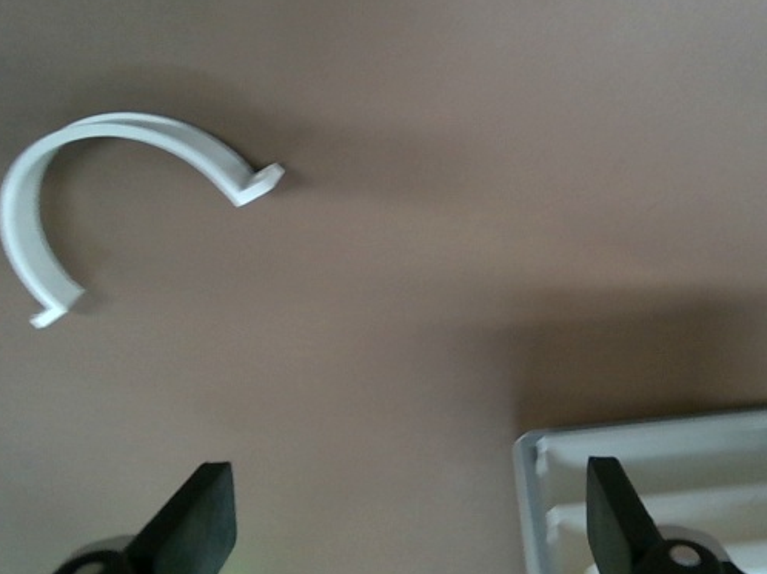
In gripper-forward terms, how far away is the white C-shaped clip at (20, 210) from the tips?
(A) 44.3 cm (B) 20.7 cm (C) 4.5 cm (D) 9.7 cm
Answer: (B) 20.7 cm
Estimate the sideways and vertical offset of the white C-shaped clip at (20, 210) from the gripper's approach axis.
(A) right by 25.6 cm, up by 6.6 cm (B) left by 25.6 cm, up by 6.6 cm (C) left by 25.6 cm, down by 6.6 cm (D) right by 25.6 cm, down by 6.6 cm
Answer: (B) left by 25.6 cm, up by 6.6 cm
